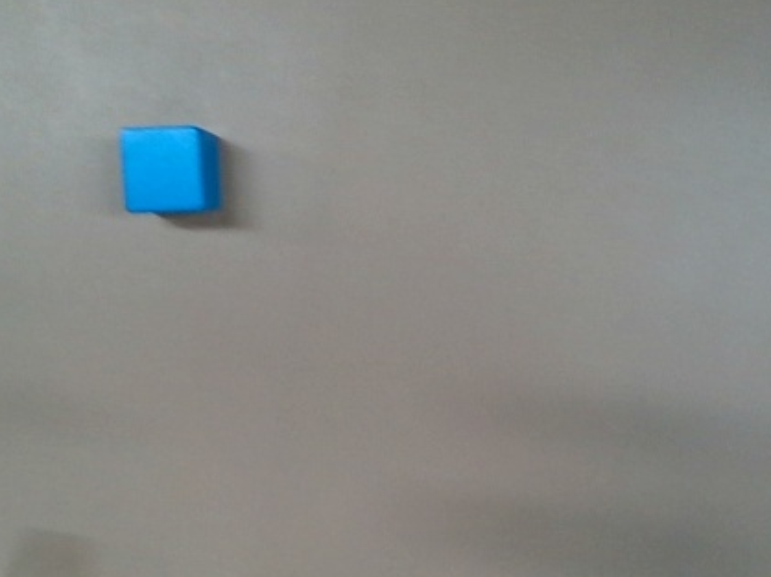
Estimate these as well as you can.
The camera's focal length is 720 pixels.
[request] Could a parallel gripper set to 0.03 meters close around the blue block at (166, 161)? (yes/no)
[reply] No.
